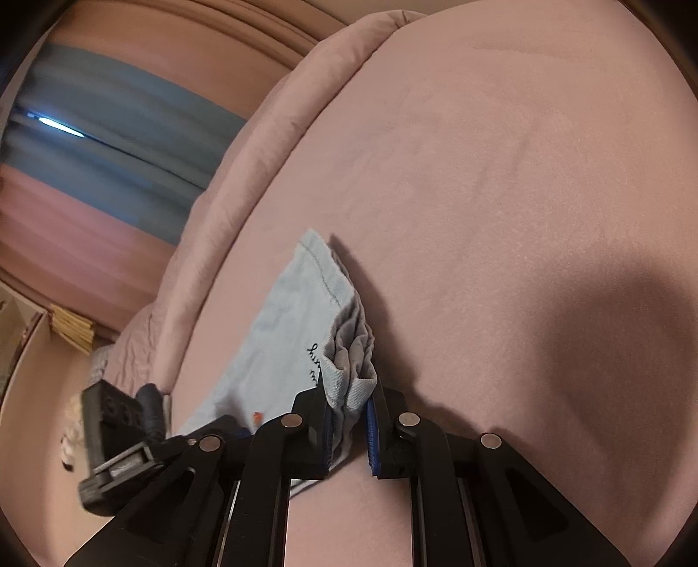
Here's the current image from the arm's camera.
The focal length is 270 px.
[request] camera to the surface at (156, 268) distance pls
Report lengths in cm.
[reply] 115.6 cm
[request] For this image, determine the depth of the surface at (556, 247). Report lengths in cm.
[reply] 7.5 cm
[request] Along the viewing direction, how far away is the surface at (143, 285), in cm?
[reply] 115.7 cm
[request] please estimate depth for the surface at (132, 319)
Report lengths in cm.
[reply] 112.8 cm
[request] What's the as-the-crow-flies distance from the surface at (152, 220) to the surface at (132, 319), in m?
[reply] 0.552 m
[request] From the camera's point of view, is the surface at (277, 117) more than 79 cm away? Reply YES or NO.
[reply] NO
